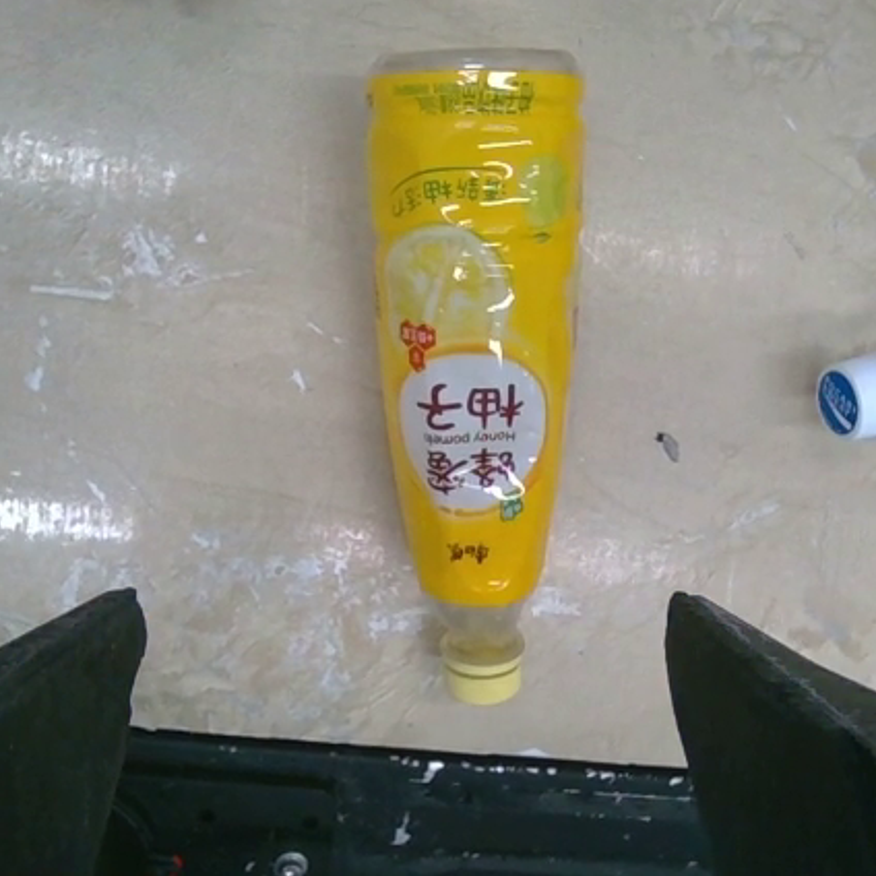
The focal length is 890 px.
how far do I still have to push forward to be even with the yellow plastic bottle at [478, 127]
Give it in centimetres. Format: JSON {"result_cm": 15.3}
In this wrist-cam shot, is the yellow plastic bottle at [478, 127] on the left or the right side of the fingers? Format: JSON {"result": "right"}
